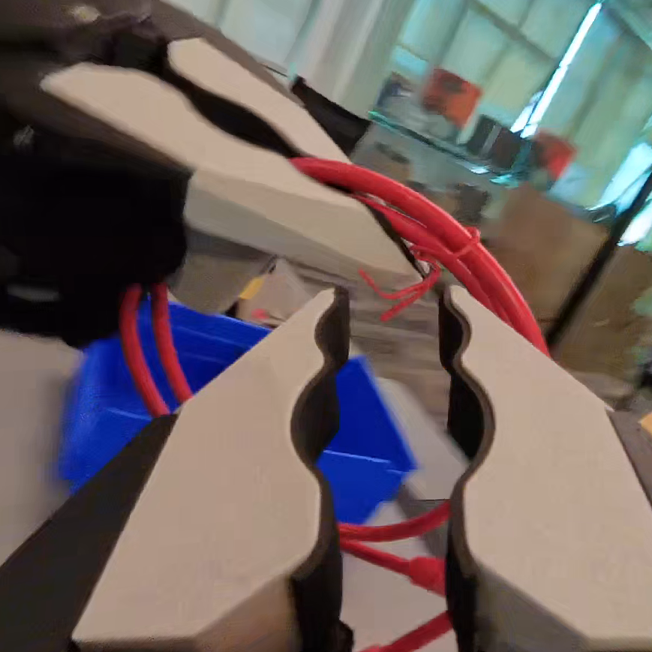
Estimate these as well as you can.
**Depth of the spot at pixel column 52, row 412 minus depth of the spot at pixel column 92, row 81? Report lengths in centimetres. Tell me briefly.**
43.2 cm more distance.

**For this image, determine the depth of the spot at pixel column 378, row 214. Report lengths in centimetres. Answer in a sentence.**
Its depth is about 16.2 cm.

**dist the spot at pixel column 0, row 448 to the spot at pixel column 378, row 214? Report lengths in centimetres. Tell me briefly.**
47.5 cm or so.

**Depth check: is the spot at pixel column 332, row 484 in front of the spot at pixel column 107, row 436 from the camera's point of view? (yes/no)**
No

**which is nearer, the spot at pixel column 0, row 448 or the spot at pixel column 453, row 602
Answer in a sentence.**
The spot at pixel column 453, row 602 is closer.

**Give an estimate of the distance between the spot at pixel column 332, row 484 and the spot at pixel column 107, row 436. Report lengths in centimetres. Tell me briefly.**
Approximately 19.4 cm.

